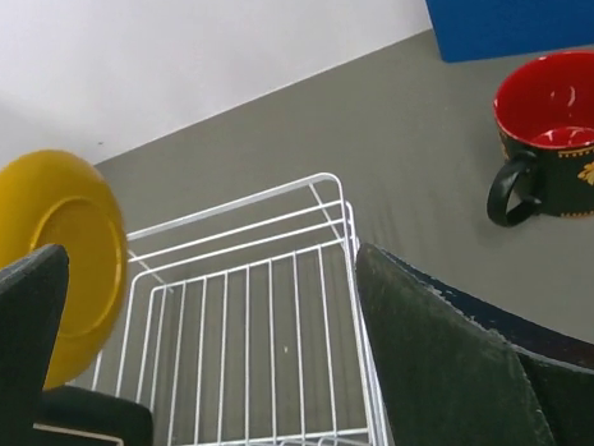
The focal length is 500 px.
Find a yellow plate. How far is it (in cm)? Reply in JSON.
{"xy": [49, 198], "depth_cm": 29.2}
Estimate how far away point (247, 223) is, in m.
0.650
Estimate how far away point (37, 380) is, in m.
0.124
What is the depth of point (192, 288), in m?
0.637
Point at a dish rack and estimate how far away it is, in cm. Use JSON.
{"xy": [239, 343], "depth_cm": 56.0}
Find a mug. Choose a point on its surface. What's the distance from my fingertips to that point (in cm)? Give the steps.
Where the fingertips would meet: pixel (210, 254), depth ≈ 14.9 cm
Mug: pixel (562, 109), depth ≈ 45.6 cm
Forward = object depth − fingertip depth = 45.6 − 14.9 = 30.7 cm
Right of the fingertips ≈ 31.6 cm
Down from the fingertips ≈ -9.1 cm
Total distance = √(forward² + right² + down²) = √(30.7² + 31.6² + (-9.1)²) = 45.0 cm
